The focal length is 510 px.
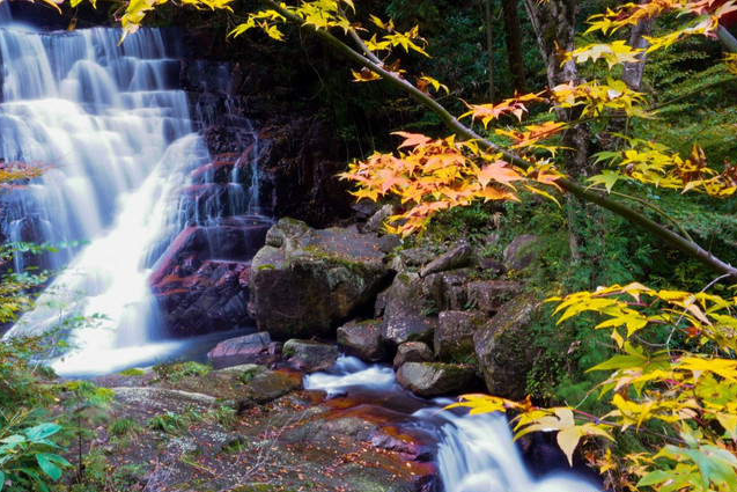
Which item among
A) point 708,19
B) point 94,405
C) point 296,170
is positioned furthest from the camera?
point 296,170

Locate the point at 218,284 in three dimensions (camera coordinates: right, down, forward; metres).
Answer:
(-3.03, 0.79, 9.97)

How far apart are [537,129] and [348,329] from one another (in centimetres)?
709

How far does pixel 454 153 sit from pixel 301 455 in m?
3.87

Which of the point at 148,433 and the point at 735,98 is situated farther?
the point at 735,98

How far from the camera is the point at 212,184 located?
11798 millimetres

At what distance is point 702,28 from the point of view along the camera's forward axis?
1.56m

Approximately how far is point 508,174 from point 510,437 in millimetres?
4855

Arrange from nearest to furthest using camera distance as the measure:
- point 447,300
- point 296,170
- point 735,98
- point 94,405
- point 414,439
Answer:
point 94,405
point 414,439
point 447,300
point 735,98
point 296,170

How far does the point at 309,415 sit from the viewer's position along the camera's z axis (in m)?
5.78

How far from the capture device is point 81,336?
8.55 meters

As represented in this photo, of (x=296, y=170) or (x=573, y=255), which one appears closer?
(x=573, y=255)

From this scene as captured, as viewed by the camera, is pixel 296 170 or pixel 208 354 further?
pixel 296 170

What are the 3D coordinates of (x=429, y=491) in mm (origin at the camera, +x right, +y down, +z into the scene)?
(572, 2329, 4660)

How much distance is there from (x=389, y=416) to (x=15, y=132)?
10.5 meters

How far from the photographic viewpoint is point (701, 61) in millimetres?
10733

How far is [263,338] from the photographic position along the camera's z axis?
340 inches

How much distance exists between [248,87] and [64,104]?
15.7ft

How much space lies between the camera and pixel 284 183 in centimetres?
1262

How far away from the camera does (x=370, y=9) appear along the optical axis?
44.9ft

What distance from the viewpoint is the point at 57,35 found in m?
14.0

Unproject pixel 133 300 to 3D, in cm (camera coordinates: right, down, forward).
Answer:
(-445, 104, 924)

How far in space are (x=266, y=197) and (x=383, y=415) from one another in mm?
7565
